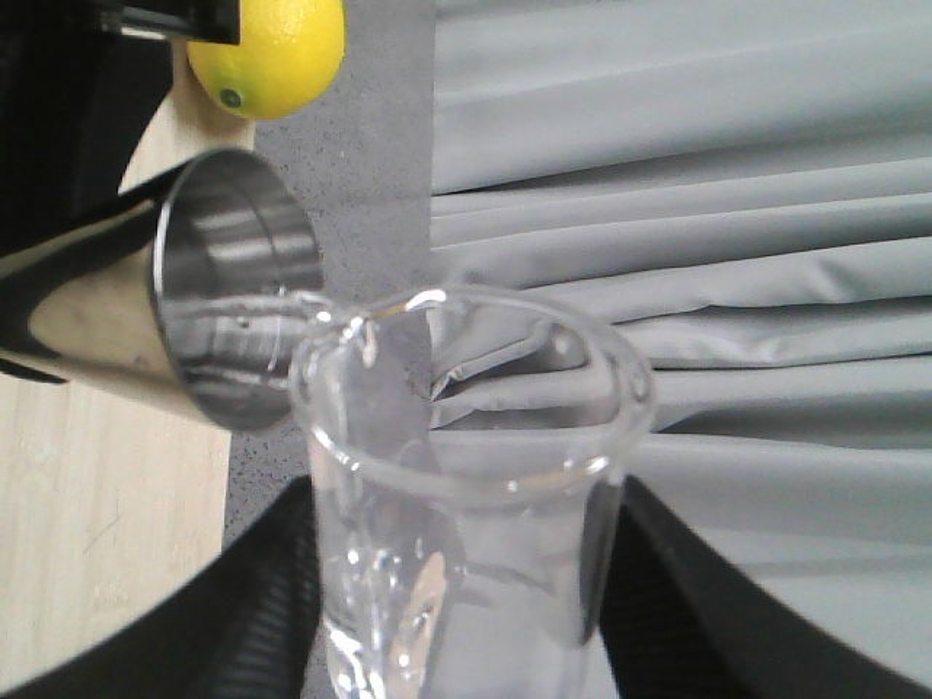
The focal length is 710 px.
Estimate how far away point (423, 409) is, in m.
0.11
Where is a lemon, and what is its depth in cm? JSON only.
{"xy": [286, 57], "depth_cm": 28.8}
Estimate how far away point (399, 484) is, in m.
0.07
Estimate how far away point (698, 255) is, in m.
0.62
